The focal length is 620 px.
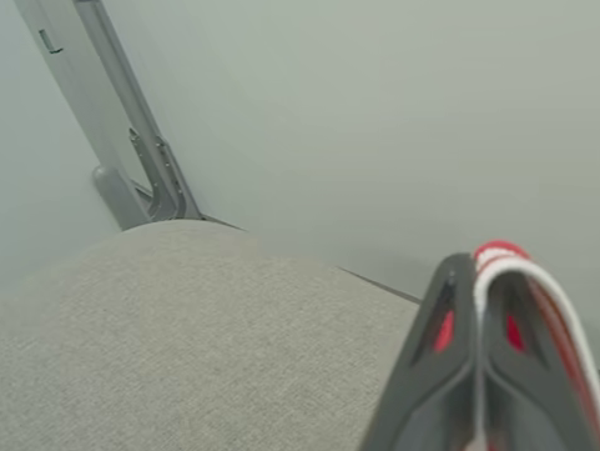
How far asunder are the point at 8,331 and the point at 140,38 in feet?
2.156

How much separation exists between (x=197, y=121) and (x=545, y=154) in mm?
664

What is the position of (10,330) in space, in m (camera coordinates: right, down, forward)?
(-0.212, 0.079, 0.526)

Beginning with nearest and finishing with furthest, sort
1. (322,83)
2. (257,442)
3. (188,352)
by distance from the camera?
(257,442) → (188,352) → (322,83)

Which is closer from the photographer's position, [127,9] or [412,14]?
[412,14]

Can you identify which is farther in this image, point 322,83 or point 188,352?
point 322,83

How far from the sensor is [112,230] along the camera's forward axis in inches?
44.40

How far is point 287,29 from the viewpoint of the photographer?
0.757m

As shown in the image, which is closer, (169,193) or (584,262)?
(584,262)

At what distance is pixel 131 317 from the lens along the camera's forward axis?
48.6cm

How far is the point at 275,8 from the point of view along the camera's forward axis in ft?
2.479

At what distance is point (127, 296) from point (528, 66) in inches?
14.95

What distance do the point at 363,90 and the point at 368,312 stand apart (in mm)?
352

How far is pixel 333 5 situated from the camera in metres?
0.675

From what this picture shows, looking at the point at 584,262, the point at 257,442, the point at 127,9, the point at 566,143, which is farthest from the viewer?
the point at 127,9

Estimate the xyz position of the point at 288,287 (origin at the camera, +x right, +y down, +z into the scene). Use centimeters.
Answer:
(-0.7, 4.7, 48.0)

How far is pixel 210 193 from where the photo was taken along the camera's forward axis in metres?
1.184

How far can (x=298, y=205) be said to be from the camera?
96.5cm

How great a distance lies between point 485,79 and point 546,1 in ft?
0.340

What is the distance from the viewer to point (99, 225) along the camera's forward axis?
1.115 metres

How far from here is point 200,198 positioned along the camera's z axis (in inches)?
48.58

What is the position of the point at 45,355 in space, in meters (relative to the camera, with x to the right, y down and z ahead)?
(-0.171, 0.090, 0.477)

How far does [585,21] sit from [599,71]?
0.042 meters
